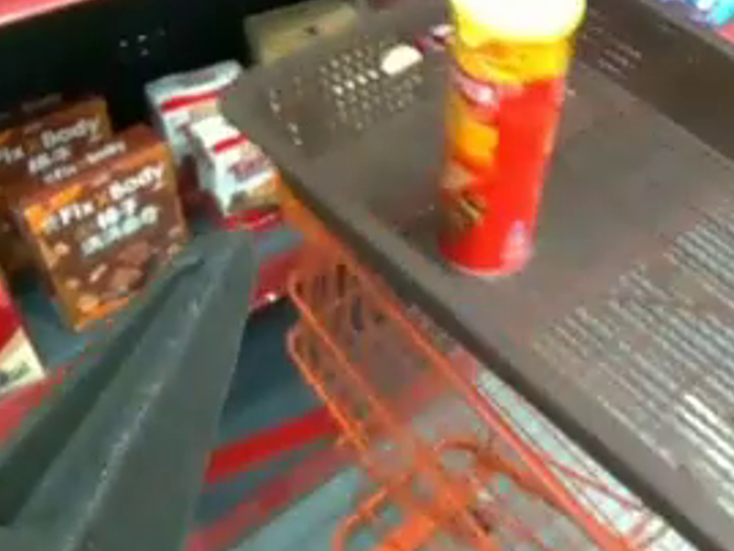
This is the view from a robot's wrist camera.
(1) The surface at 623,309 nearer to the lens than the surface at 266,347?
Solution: Yes.
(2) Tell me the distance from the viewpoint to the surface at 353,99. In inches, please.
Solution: 25.6 inches.
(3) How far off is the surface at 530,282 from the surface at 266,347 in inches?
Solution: 28.4 inches.
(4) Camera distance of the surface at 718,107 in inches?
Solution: 26.0 inches.
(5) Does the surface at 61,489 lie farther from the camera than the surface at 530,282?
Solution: No.
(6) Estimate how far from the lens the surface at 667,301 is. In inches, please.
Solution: 23.3 inches.
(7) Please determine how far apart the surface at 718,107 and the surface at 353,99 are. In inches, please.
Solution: 10.9 inches.
